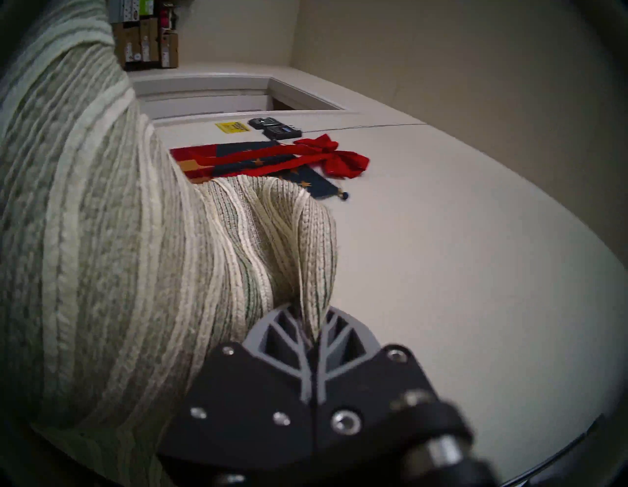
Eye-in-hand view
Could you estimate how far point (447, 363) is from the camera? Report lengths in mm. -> 340 mm.
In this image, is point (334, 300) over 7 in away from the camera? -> Yes.
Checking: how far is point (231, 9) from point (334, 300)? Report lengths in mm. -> 2469 mm.
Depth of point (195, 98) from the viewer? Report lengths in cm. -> 143.0 cm.
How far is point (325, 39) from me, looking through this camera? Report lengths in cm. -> 192.6 cm.
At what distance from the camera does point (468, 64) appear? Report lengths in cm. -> 122.2 cm.
